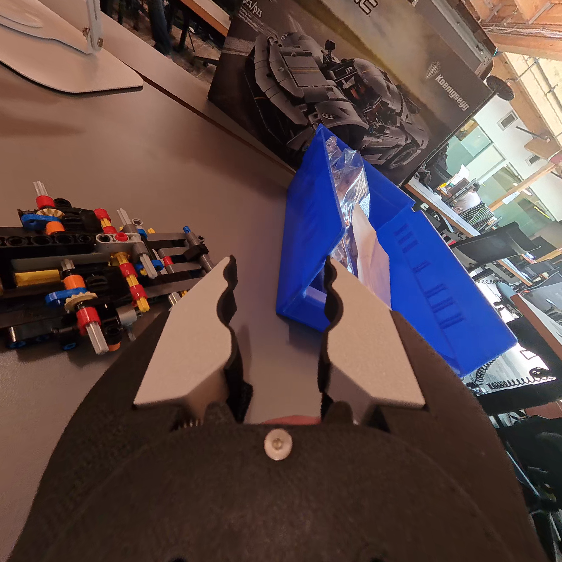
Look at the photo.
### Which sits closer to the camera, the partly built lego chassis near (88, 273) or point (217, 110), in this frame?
The partly built lego chassis near (88, 273)

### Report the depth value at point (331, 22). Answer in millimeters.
341 millimeters

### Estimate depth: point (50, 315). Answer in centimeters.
11.6 centimeters

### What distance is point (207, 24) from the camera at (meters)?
1.202 meters

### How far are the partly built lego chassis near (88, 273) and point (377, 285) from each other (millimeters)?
301 millimeters

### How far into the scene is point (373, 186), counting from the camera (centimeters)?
39.3 centimeters

